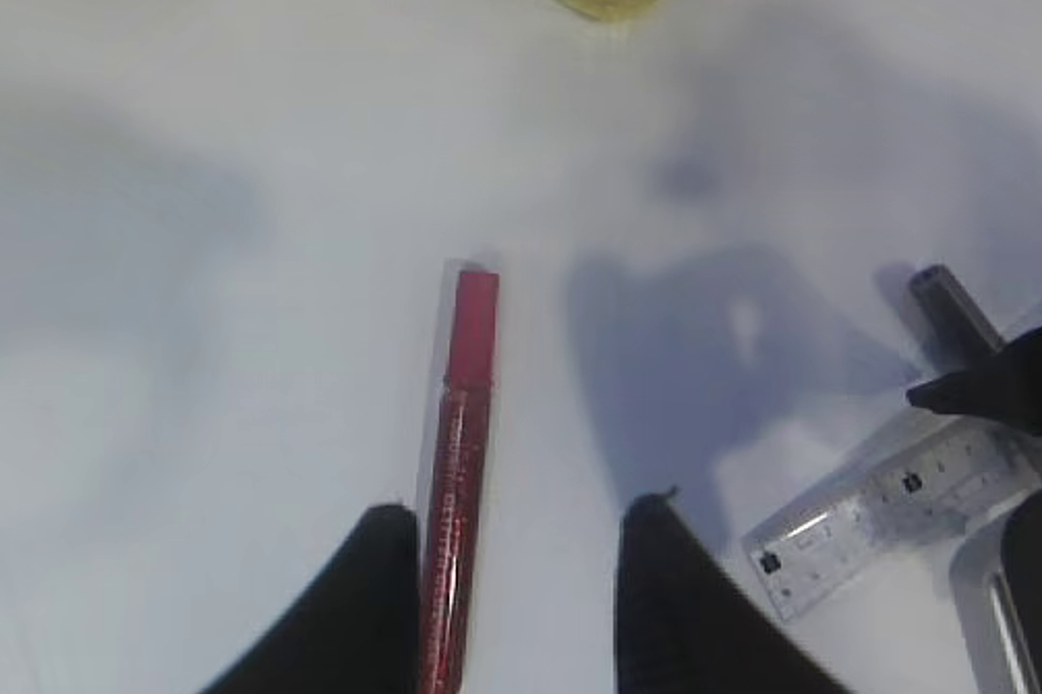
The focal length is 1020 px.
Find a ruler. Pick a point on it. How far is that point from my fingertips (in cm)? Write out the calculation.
Where the fingertips would meet: at (522, 574), depth: about 12.0 cm
Ruler: at (927, 494), depth: about 31.3 cm
Ahead = object depth - fingertip depth = 31.3 - 12.0 = 19.3 cm
Right of the fingertips: about 12.7 cm
Down from the fingertips: about 2.6 cm
Distance = sqrt(ahead^2 + right^2 + down^2) = sqrt(19.3^2 + 12.7^2 + 2.6^2) = 23.2 cm
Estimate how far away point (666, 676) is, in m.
0.092
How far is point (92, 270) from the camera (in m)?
0.268
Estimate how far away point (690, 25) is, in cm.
30.2
